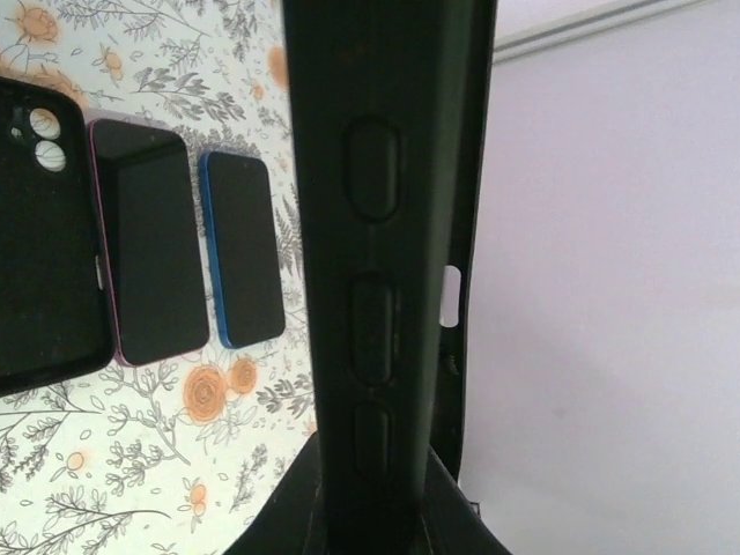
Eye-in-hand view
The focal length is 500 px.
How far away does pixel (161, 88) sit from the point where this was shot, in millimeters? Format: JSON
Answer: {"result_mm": 337}
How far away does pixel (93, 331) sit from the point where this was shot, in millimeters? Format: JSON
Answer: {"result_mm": 270}
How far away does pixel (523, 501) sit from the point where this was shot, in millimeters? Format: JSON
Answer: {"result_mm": 802}
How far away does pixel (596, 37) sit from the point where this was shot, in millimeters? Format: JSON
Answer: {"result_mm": 741}
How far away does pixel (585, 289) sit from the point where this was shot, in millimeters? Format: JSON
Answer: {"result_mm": 756}
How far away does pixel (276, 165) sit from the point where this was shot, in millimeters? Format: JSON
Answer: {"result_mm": 447}
